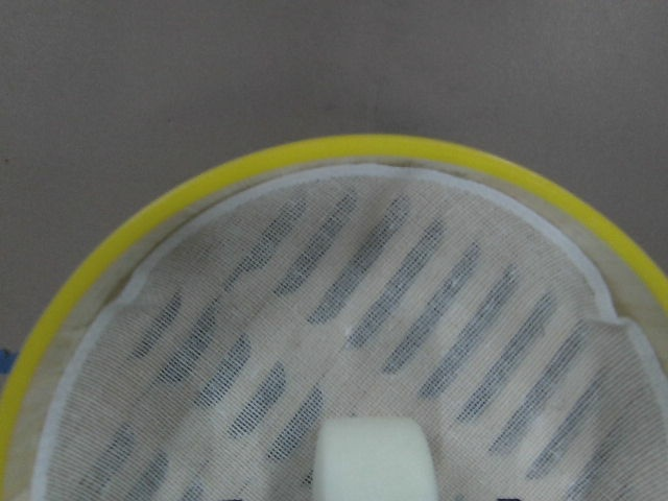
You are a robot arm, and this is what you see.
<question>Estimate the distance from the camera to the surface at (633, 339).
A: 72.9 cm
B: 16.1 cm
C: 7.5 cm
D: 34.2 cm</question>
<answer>B</answer>
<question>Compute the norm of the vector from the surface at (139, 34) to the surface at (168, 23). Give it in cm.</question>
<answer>1.3 cm</answer>
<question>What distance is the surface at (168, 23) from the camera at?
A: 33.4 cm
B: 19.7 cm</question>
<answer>B</answer>
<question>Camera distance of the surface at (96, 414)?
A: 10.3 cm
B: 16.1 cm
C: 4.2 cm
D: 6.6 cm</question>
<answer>B</answer>
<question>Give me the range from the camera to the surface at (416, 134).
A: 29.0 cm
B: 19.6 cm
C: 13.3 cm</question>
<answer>B</answer>
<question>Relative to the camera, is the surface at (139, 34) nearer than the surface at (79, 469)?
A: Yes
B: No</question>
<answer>B</answer>
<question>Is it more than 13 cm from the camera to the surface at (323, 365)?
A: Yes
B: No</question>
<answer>A</answer>
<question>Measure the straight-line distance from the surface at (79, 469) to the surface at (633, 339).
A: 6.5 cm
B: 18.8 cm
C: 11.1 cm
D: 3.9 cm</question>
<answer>B</answer>
